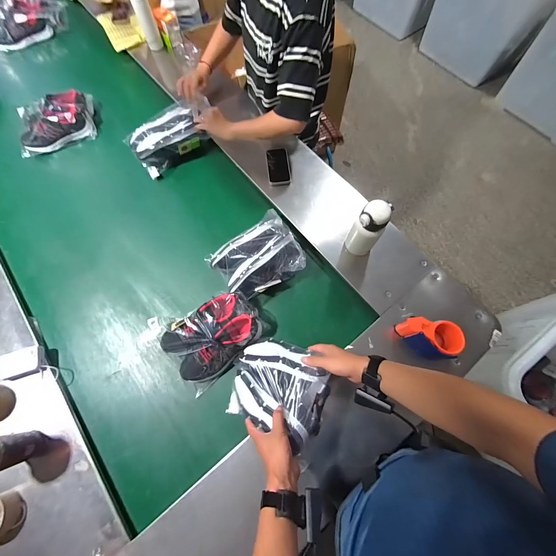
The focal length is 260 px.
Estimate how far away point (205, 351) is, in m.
0.646
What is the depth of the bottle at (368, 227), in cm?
70.6
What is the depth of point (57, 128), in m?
0.926
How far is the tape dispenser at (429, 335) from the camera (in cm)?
67.5
